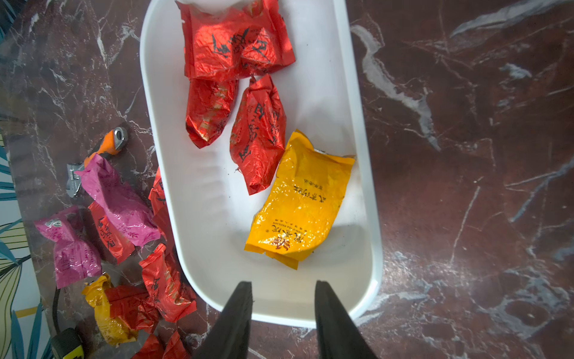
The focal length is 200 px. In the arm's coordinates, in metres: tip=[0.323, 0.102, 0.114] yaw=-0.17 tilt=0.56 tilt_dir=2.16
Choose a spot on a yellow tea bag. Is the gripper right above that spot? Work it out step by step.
Yellow tea bag: pixel (291, 225)
Going straight down, the gripper lands at: (321, 235)
Error right in the picture ≈ -0.023 m
Error up in the picture ≈ 0.008 m
Picture right, in the arm's axes = (cos(yaw), sin(yaw)) = (cos(-0.17), sin(-0.17)) = (0.986, -0.169)
Picture up, in the arm's axes = (-sin(yaw), cos(yaw)) = (0.169, 0.986)
Move = error right · picture right + error up · picture up = -0.023 · (0.986, -0.169) + 0.008 · (0.169, 0.986) = (-0.021, 0.012) m
New position = tip + move = (0.323, 0.102) + (-0.021, 0.012) = (0.302, 0.114) m
Length of the move = √((-0.021)² + 0.012²) = 0.024 m
Lined up (within 0.02 m)? 0.024 ≥ 0.02, so no
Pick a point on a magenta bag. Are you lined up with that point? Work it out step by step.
Magenta bag: pixel (76, 257)
Going straight down, the gripper lands at: (321, 235)
Error right in the picture ≈ -0.400 m
Error up in the picture ≈ -0.092 m
Picture right, in the arm's axes = (cos(yaw), sin(yaw)) = (cos(-0.17), sin(-0.17)) = (0.986, -0.169)
Picture up, in the arm's axes = (-sin(yaw), cos(yaw)) = (0.169, 0.986)
Move = error right · picture right + error up · picture up = -0.400 · (0.986, -0.169) + (-0.092) · (0.169, 0.986) = (-0.410, -0.023) m
New position = tip + move = (0.323, 0.102) + (-0.410, -0.023) = (-0.087, 0.079) m
Length of the move = √((-0.410)² + (-0.023)²) = 0.411 m
Lined up (within 0.02 m)? 0.411 ≥ 0.02, so no
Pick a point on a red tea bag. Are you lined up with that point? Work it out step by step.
Red tea bag: pixel (258, 132)
Going straight down, the gripper lands at: (321, 235)
Error right in the picture ≈ -0.049 m
Error up in the picture ≈ 0.079 m
Picture right, in the arm's axes = (cos(yaw), sin(yaw)) = (cos(-0.17), sin(-0.17)) = (0.986, -0.169)
Picture up, in the arm's axes = (-sin(yaw), cos(yaw)) = (0.169, 0.986)
Move = error right · picture right + error up · picture up = -0.049 · (0.986, -0.169) + 0.079 · (0.169, 0.986) = (-0.035, 0.086) m
New position = tip + move = (0.323, 0.102) + (-0.035, 0.086) = (0.288, 0.188) m
Length of the move = √((-0.035)² + 0.086²) = 0.093 m
Lined up (within 0.02 m)? 0.093 ≥ 0.02, so no
